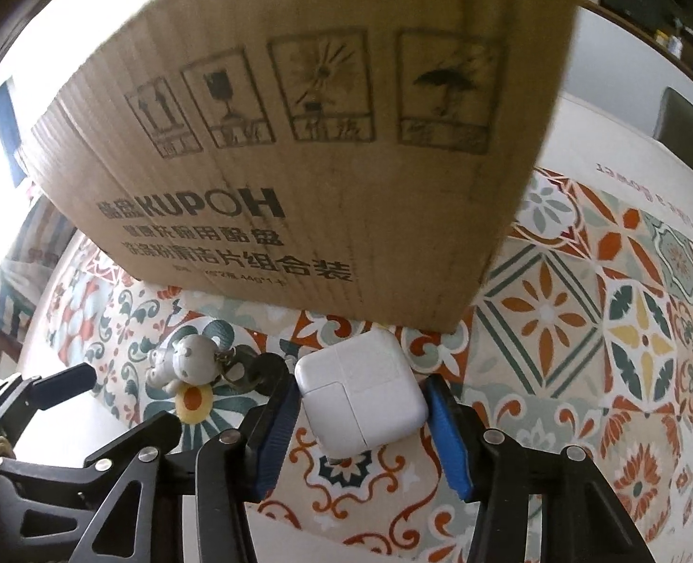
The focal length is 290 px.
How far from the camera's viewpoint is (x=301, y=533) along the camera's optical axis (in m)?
0.10

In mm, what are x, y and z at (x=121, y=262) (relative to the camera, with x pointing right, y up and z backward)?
(-157, 17, -159)

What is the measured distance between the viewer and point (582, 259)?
15.1cm

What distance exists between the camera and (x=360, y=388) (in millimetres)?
102

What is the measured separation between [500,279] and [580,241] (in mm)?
84

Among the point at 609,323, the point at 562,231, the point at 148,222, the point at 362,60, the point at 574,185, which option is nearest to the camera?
the point at 362,60

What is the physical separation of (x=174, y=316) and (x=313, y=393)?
0.12 metres

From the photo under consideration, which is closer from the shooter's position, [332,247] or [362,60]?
[362,60]

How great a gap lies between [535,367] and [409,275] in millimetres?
93

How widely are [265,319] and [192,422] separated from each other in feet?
0.24

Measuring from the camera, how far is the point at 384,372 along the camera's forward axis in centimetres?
10.4

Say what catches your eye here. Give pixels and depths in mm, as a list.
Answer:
- white charger block [361,398]: 100 mm

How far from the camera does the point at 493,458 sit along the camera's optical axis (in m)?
0.06

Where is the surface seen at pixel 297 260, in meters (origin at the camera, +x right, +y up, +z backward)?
(-0.017, 0.008, -0.103)

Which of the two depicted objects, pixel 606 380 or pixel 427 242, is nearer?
pixel 427 242

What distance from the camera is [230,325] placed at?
0.522 feet

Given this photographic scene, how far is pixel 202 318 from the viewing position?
16.5 centimetres

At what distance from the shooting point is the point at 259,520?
0.10 meters
